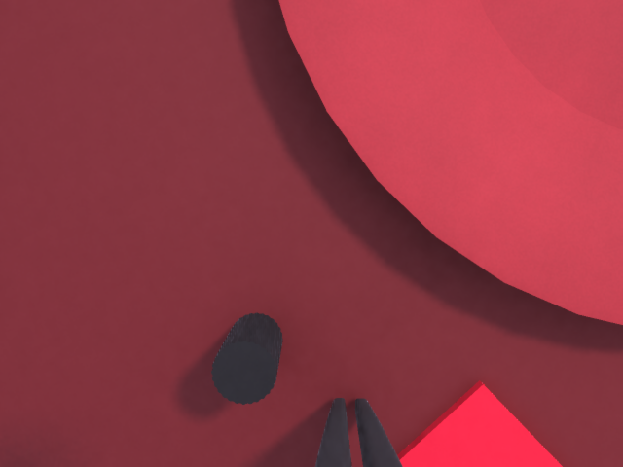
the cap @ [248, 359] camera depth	11.8 cm.
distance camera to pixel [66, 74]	13.8 cm.
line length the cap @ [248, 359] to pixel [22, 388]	8.2 cm.
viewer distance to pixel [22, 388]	14.6 cm.
